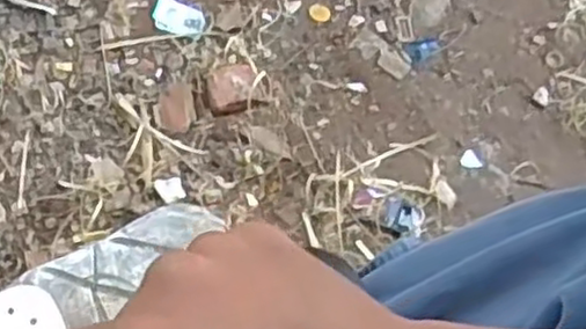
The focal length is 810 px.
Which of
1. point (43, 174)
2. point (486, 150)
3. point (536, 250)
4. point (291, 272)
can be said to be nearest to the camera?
point (291, 272)

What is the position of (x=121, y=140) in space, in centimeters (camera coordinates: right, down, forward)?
(-26.8, -3.7, 124.5)

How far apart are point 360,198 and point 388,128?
0.139 m

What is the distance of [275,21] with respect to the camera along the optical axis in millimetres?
1398

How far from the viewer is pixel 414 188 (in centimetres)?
127.5

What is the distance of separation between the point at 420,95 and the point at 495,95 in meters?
0.123

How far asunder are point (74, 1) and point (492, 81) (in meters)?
0.714

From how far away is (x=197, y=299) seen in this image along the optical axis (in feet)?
0.691

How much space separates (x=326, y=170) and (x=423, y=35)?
31.9 centimetres

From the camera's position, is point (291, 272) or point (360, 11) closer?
point (291, 272)

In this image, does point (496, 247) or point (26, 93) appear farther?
point (26, 93)

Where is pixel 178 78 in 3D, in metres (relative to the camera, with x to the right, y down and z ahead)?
(-0.187, -0.141, 1.314)

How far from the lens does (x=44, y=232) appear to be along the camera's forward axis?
1181mm

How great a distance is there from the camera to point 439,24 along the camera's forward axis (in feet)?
4.717

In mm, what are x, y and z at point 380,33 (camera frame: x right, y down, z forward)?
(146, -224, 1415)

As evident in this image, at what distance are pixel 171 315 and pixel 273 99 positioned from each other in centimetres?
113.6

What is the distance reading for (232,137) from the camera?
4.221 feet

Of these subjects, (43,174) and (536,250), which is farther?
(43,174)

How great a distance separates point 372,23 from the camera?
1.417 metres

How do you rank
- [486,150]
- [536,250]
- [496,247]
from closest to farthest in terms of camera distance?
1. [536,250]
2. [496,247]
3. [486,150]

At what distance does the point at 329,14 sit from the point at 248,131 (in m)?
0.272

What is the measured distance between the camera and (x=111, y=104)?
1277 mm

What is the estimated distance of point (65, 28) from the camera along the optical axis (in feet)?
4.341
